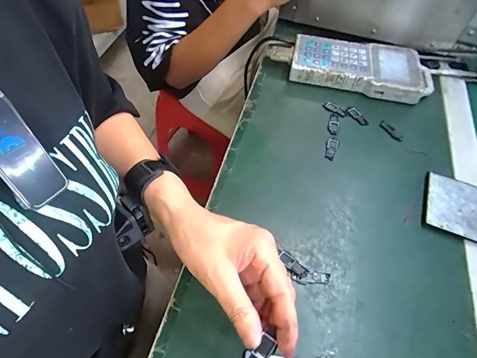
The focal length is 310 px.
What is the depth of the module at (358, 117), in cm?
46.7
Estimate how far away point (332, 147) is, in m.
0.427
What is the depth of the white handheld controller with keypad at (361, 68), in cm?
50.9
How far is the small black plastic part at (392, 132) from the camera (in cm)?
45.2
